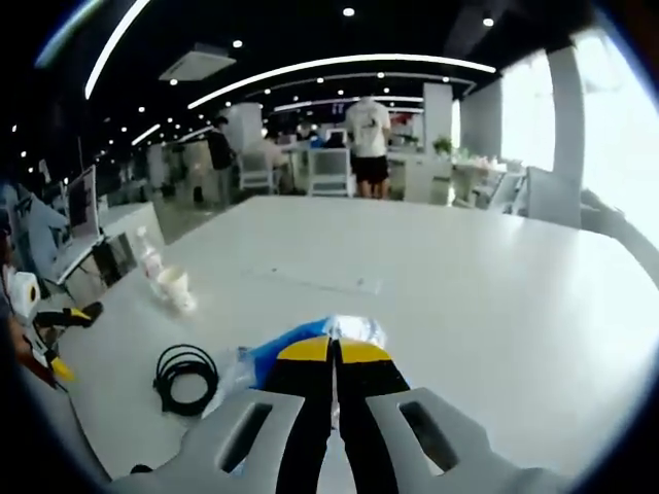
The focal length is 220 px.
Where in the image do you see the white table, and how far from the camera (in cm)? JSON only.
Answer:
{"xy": [494, 300], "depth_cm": 33.7}

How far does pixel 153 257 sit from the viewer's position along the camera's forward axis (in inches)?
13.60

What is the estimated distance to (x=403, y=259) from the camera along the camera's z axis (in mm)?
496

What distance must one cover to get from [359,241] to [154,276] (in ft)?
1.710

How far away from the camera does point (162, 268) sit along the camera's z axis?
1.203 ft

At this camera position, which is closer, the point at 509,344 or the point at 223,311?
the point at 509,344

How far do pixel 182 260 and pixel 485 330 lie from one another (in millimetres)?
758

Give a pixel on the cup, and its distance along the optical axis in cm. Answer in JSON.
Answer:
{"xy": [178, 288], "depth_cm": 32.7}

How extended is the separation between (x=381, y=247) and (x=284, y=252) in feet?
0.821

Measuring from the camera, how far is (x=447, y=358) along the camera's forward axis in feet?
0.826

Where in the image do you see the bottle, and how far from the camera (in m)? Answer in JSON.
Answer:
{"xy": [150, 260], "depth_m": 0.338}

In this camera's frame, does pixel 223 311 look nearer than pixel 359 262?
Yes

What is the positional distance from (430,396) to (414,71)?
5.353 metres

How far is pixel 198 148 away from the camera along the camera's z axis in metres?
3.578

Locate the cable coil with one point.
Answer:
(184, 377)

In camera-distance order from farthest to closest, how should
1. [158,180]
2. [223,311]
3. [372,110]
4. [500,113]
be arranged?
[158,180] > [500,113] > [372,110] > [223,311]

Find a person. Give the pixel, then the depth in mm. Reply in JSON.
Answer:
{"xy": [368, 130], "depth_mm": 2192}

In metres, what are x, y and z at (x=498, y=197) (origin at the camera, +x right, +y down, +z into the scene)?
(1.216, -0.340, 1.247)

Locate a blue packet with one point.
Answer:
(271, 349)

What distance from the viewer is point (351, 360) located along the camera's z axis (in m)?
0.081

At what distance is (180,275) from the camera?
0.357 meters

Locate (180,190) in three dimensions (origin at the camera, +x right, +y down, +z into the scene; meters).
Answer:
(-3.488, -1.195, 3.998)

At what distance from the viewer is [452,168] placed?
2.689 metres
